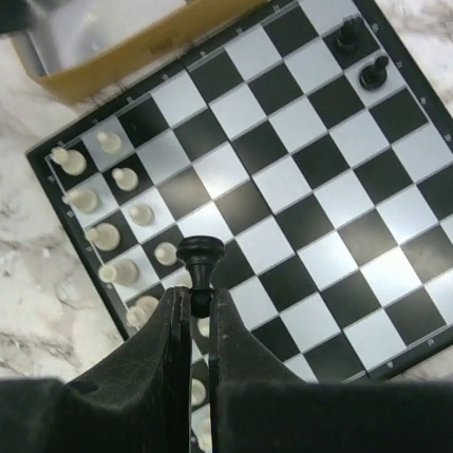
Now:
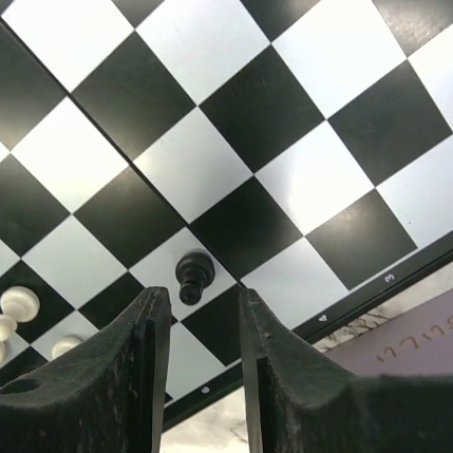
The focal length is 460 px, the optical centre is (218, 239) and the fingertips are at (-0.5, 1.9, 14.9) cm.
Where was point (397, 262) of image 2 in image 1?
[435, 332]
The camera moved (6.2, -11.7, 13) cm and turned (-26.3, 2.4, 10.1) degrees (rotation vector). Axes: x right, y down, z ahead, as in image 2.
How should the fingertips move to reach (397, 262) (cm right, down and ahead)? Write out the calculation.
Same point in image 1: (435, 332)
Lens distortion: small
Corrected for the turn = (435, 332) rotated by (26.3, -2.4, -10.1) degrees = (412, 79)
Shift in y = 79 − 262 = -183 px
Pixels from centre = 79 − 239 = -160 px
Depth = (focal length × move down − pixels from centre × move ahead) / shift = (460 × (-11.7) − (-160) × 13) / (-183) = (-5382 − (-2080)) / (-183) = -3302 / (-183) = 18.0 cm
Right of the camera = (x − centre x) × depth / focal length = (397 − 218) × 18.0 / 460 = 7.0 cm
Down from the camera = (y − centre y) × depth / focal length = (262 − 239) × 18.0 / 460 = 0.9 cm
From the fingertips = (right, down, depth) − fingertips = (7.0, 0.9, 18.0) − (-0.5, 1.9, 14.9) = (7.5, -1.0, 3.1) cm
Is that point where the fingertips would close? no
